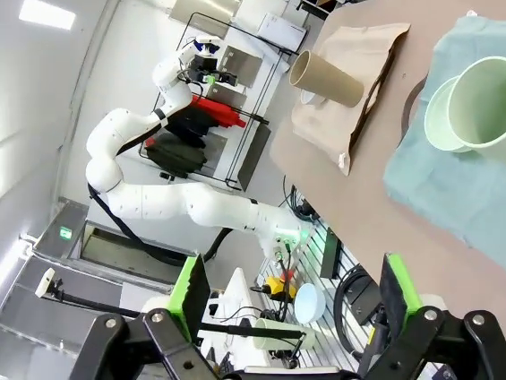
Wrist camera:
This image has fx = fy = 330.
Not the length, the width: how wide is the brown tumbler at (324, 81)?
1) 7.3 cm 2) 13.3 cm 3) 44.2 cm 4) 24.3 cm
1

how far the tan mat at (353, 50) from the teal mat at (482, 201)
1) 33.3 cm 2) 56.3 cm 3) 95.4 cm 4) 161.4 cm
2

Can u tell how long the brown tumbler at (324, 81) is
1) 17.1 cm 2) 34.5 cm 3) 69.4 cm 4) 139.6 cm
1

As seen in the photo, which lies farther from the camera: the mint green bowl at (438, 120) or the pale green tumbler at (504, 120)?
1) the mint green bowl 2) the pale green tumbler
1

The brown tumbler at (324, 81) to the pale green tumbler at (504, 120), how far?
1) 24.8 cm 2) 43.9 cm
2

